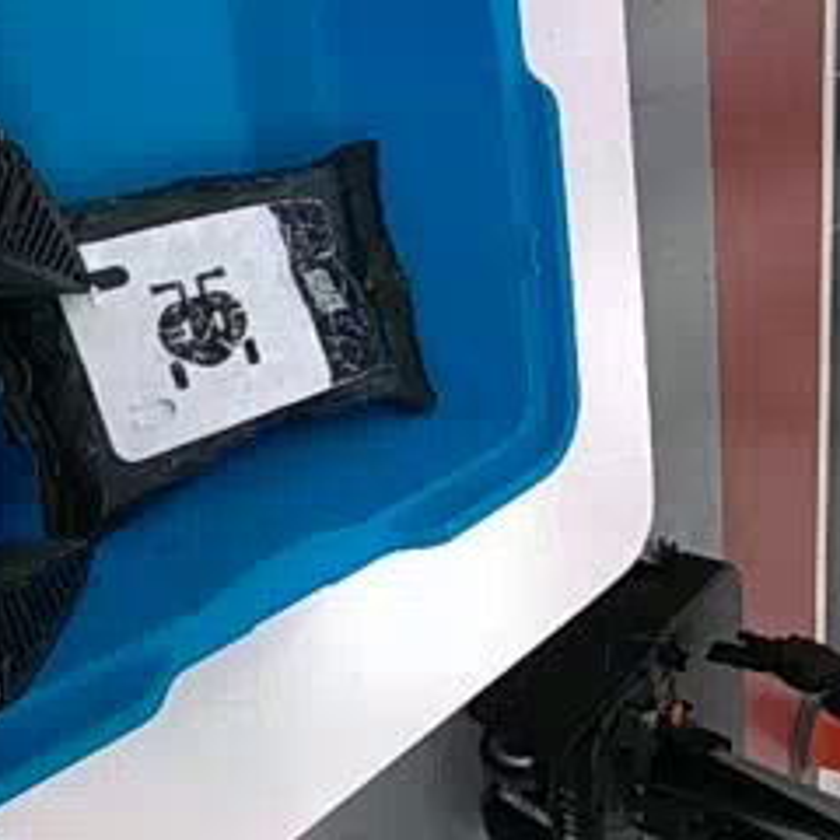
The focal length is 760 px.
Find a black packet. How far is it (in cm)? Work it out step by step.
Location: (236, 334)
Endpoints: (149, 194), (241, 439)
Span in the image = √((241 − 149)² + (439 − 194)²) = 262 px
Actual span ≈ 7.1 cm
Distance from the camera = focal length × actual span ÷ span in the image = 760 × 7.1 ÷ 262 = 20.6 cm
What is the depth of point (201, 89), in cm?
24.5
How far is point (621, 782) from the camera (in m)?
1.383
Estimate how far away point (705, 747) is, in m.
1.448
